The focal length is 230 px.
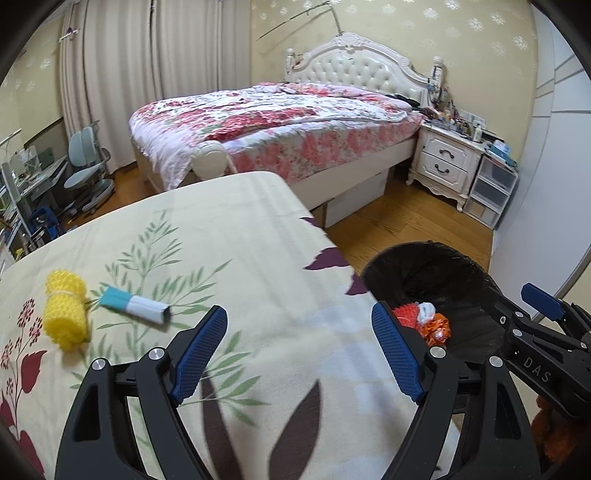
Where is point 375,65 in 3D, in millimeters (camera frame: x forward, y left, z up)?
(1525, -748, 1732)

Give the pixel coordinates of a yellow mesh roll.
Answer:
[65,314]

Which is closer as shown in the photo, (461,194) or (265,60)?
(461,194)

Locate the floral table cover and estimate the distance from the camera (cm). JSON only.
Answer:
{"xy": [240, 240], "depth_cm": 23.1}

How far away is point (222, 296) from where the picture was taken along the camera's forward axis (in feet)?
0.593

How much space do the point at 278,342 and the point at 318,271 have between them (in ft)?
0.255

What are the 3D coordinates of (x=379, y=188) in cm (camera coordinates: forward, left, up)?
(143.6, -56.5, 40.8)

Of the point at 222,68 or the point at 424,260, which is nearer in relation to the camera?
the point at 424,260

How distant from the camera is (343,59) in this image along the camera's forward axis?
169.2 cm

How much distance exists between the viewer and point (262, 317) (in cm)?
16.9

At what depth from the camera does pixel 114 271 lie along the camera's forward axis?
191 mm

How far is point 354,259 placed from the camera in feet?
3.529

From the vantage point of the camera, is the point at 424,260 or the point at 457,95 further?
the point at 457,95

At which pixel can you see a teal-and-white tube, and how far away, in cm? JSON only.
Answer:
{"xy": [135, 302], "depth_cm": 15.5}

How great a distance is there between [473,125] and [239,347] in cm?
217.1

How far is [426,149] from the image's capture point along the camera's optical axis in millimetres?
1393

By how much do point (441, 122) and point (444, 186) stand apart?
0.519 meters

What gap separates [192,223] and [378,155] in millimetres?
1160

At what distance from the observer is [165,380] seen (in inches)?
2.37

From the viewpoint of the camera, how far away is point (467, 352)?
0.823 feet
